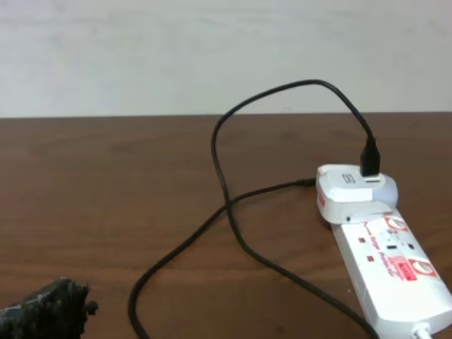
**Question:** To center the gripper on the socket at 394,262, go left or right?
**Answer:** right

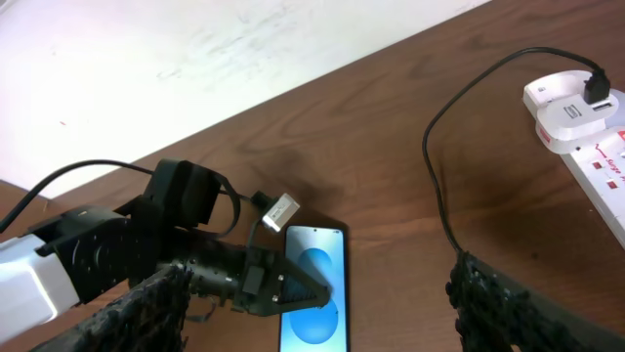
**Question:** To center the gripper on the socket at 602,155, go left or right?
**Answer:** right

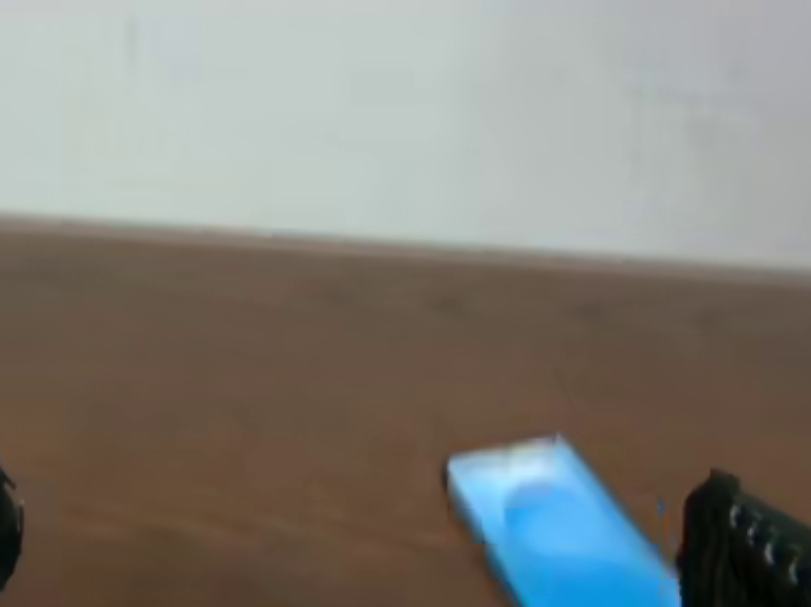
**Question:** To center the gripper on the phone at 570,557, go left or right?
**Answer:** right

